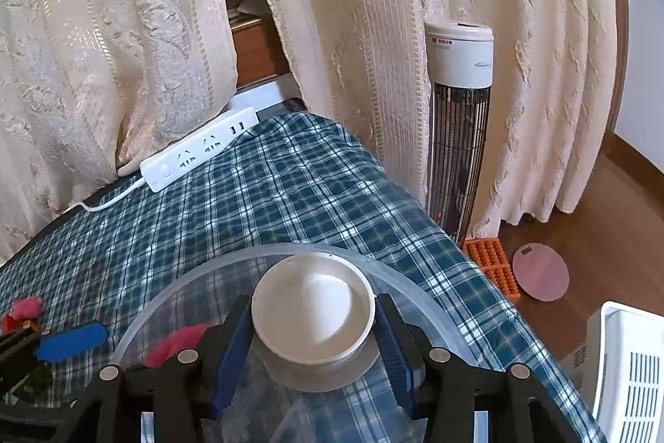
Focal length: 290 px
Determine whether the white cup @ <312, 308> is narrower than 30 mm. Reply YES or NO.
NO
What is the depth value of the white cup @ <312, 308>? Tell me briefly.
Its depth is about 111 mm.
